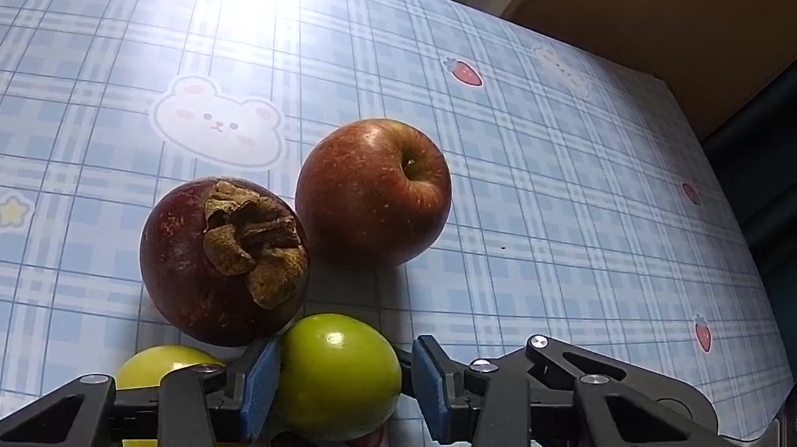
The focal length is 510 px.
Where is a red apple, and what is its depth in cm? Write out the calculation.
Location: (374, 193)
Edge pixels: (295, 193), (452, 193)
Apparent span = 452 - 295 = 157 px
Real span: about 6.3 cm
Distance = focal length * real span / apparent span = 510 * 6.3 / 157 = 20.5 cm
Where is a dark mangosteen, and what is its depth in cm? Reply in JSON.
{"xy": [224, 261], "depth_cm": 14.9}
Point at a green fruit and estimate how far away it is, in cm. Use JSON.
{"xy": [337, 377], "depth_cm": 14.7}
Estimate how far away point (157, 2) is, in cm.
26.8
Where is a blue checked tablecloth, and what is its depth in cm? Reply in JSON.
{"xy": [12, 70], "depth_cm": 20.9}
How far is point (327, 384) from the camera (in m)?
0.15
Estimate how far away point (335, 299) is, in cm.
21.9
